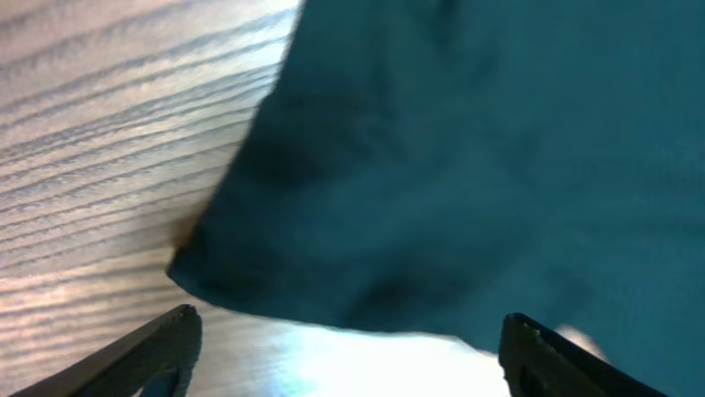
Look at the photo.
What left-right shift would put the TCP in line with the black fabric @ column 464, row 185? 5.4 centimeters to the right
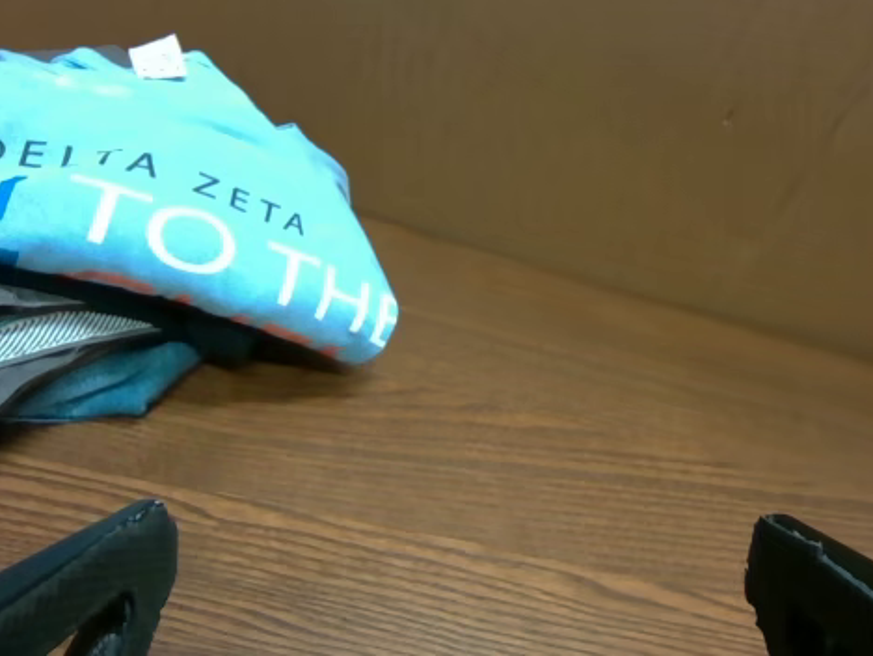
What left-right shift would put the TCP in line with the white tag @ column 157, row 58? 17.5 centimeters to the left
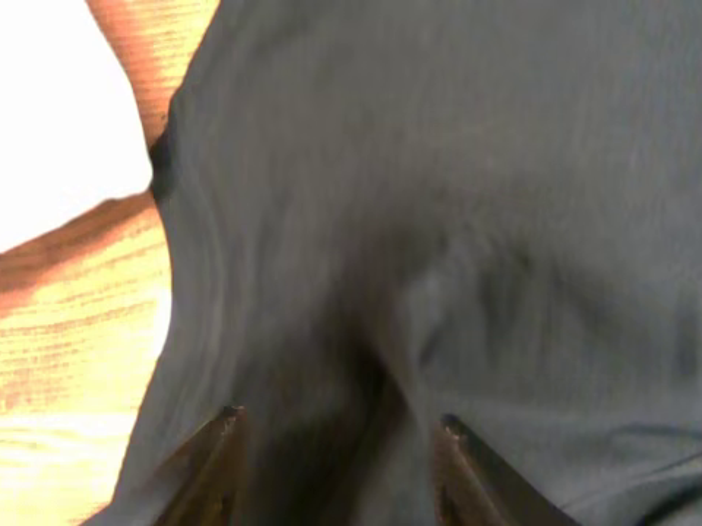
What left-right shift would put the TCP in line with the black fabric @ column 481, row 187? 6.1 centimeters to the right
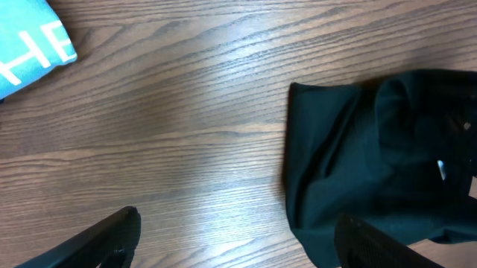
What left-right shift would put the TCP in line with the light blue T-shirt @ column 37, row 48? 15.7 centimeters to the left
